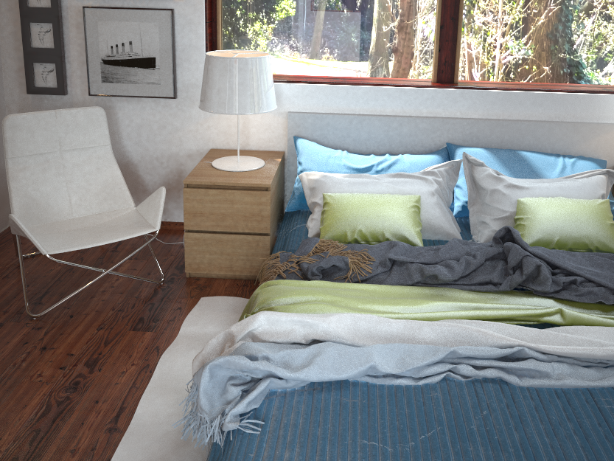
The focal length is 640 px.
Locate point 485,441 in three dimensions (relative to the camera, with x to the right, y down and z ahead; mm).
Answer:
(475, 552, 1806)

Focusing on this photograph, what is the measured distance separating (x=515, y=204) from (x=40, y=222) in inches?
89.8

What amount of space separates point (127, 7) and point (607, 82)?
2.75m

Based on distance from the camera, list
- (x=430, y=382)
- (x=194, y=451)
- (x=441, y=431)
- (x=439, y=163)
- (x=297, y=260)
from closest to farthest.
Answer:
1. (x=441, y=431)
2. (x=430, y=382)
3. (x=194, y=451)
4. (x=297, y=260)
5. (x=439, y=163)

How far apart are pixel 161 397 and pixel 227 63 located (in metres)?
1.53

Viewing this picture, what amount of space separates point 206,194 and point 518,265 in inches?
59.0

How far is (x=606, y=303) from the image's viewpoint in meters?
2.30

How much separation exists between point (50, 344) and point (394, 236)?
151 cm

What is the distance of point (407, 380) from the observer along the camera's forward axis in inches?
79.8

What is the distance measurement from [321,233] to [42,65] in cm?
193

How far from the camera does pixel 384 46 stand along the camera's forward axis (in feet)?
11.7

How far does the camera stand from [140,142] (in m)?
3.74

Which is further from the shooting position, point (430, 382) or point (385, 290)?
point (385, 290)

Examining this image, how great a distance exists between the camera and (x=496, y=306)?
2319 millimetres

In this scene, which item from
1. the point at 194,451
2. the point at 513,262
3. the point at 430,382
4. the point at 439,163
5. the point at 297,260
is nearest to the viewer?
the point at 430,382

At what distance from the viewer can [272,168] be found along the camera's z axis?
3.35 meters

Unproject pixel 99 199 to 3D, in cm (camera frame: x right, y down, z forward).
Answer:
(-107, -16, 336)

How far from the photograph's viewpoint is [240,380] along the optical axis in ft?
6.48

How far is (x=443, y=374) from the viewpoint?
6.67 feet

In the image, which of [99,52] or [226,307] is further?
[99,52]

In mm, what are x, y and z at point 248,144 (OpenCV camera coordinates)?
(-341, -493, 3700)

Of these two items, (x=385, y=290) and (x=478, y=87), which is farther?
(x=478, y=87)

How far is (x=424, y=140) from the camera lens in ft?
11.7
